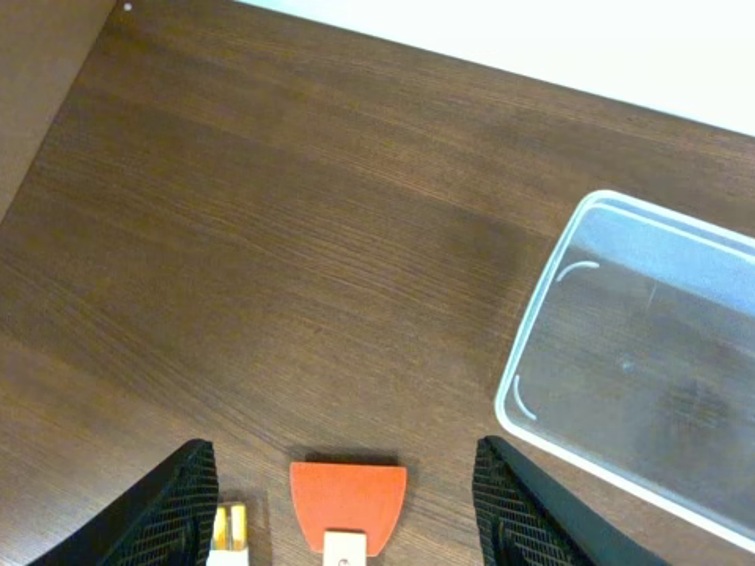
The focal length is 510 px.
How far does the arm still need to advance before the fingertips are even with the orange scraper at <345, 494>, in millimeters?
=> 233
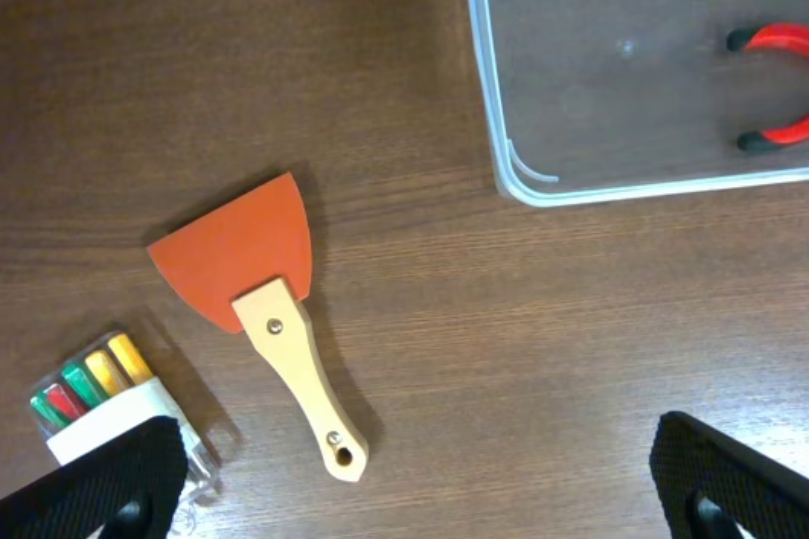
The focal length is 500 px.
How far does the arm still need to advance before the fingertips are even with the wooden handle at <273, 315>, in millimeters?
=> 177
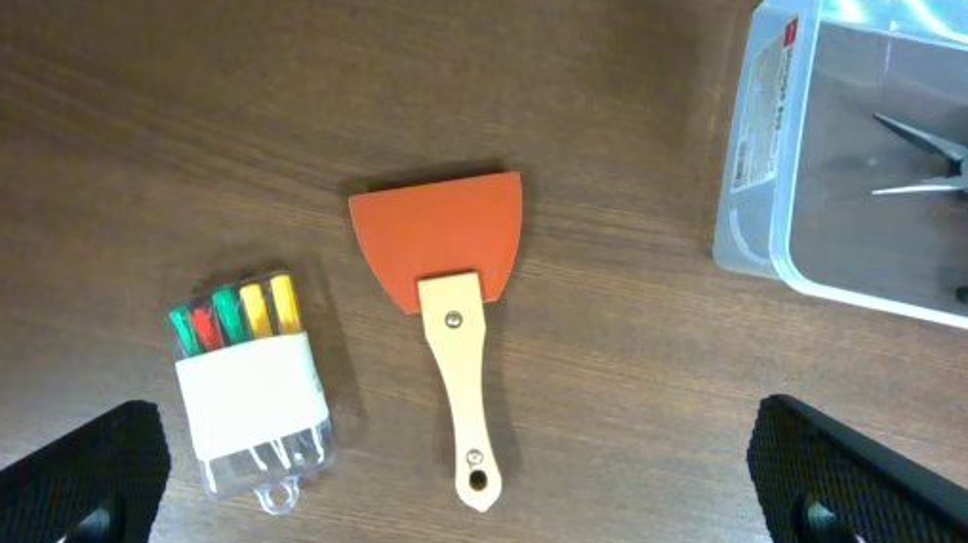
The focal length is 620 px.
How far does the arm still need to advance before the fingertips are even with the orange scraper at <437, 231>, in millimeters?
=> 240
